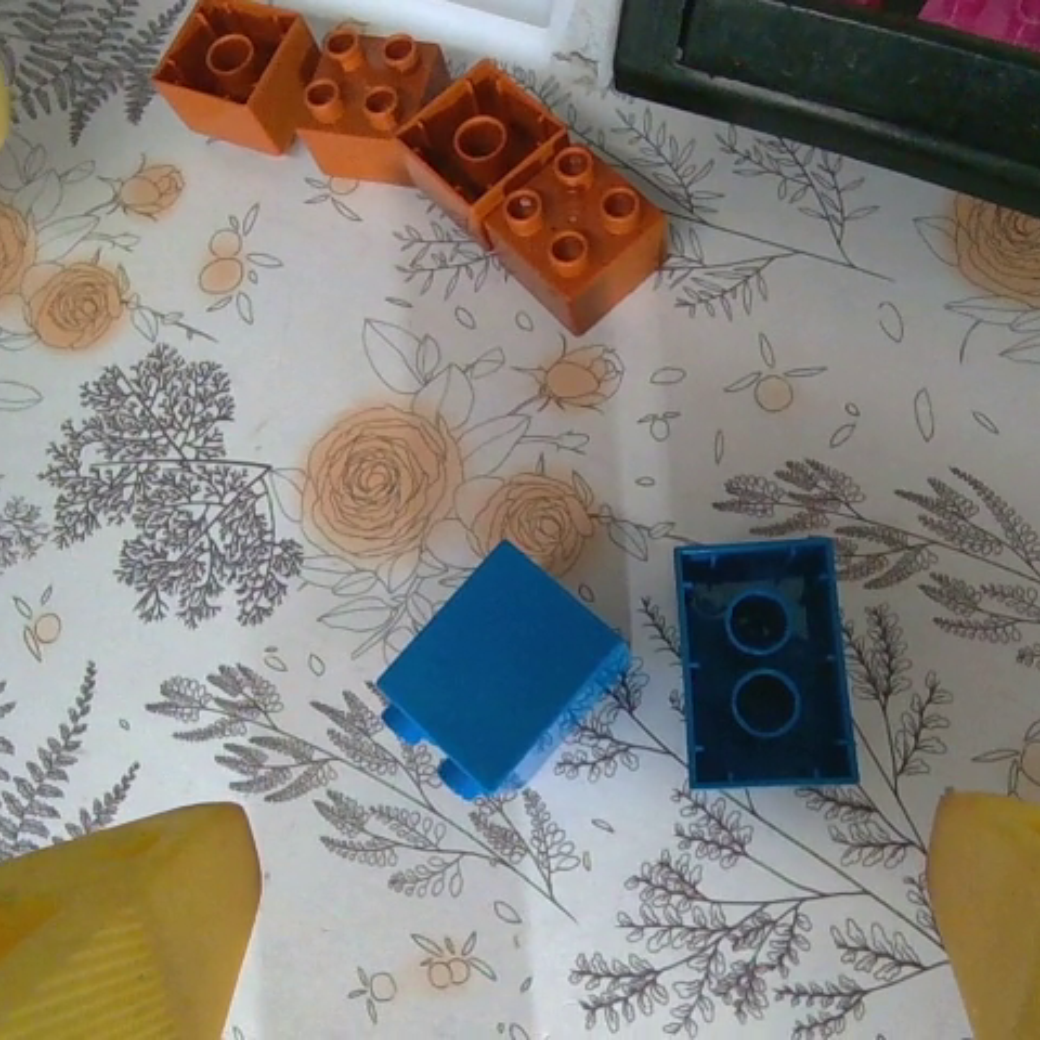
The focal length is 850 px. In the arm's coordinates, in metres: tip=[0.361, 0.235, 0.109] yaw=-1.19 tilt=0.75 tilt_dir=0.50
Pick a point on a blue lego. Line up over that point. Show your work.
Blue lego: pixel (757, 605)
Spot straight below the gripper: (641, 816)
Offset right in the picture ≈ 0.026 m
Offset up in the picture ≈ 0.040 m
Picture right, in the arm's axes = (cos(yaw), sin(yaw)) = (cos(-1.19), sin(-1.19)) = (0.372, -0.928)
Picture up, in the arm's axes = (-sin(yaw), cos(yaw)) = (0.928, 0.372)
Move = offset right × picture right + offset up × picture up = 0.026 × (0.372, -0.928) + 0.040 × (0.928, 0.372) = (0.047, -0.009) m
New position = tip + move = (0.361, 0.235) + (0.047, -0.009) = (0.408, 0.226) m
Length of the move = √(0.047² + (-0.009)²) = 0.048 m
Already lined up (within 0.02 m)? 0.048 ≥ 0.02, so no
